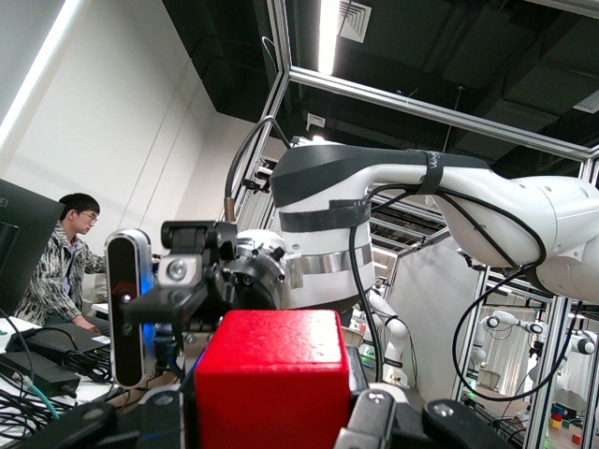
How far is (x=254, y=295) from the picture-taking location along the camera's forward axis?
0.292 meters

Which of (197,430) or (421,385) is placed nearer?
(197,430)

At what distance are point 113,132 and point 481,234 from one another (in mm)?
3464

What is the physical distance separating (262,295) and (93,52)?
323.8cm

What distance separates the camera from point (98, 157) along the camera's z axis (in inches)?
122.29

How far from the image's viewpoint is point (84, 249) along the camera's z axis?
2451 mm

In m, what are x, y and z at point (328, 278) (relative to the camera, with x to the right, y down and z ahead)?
(0.026, 0.051, 0.374)

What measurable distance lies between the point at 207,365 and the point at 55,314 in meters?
2.227

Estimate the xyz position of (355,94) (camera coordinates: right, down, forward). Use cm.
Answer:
(19.3, -49.3, 132.5)

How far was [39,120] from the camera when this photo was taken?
2462 mm

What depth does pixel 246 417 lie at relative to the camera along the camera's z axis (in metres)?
0.110

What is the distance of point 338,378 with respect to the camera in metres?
0.109

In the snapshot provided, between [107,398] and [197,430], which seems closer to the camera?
[197,430]

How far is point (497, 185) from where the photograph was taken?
42.6 cm

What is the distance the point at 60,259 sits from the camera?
202.4 cm

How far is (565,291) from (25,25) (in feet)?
9.601

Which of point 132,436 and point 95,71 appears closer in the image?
point 132,436
